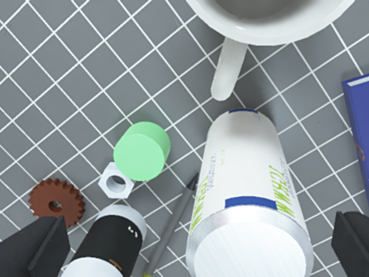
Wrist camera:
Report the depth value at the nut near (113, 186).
29 cm
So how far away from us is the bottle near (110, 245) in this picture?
25 cm
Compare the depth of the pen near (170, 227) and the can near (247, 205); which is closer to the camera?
the can
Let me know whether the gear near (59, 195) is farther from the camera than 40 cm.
no
